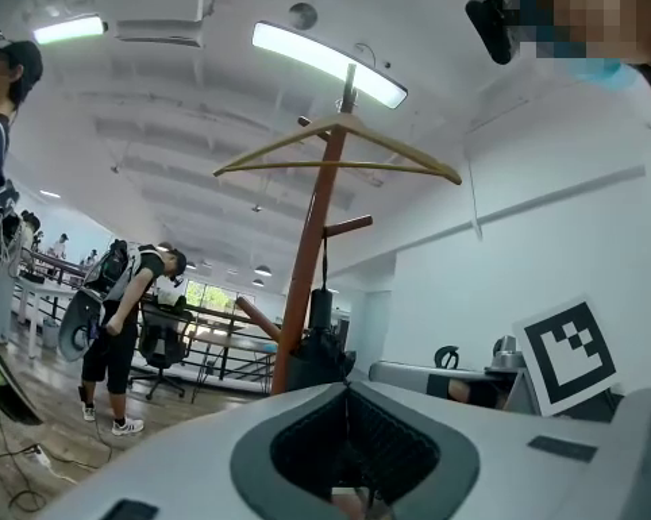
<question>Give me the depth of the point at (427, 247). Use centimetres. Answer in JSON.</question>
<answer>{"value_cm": 182.8}</answer>
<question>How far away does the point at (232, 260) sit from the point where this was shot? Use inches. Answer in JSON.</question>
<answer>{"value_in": 197.5}</answer>
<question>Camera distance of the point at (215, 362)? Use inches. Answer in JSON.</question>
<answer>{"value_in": 92.9}</answer>
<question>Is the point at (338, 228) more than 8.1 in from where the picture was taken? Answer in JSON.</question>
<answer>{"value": true}</answer>
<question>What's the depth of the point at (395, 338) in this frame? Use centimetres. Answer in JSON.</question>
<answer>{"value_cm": 181.1}</answer>
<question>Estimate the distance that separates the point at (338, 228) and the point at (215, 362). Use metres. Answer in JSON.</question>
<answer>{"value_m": 2.896}</answer>
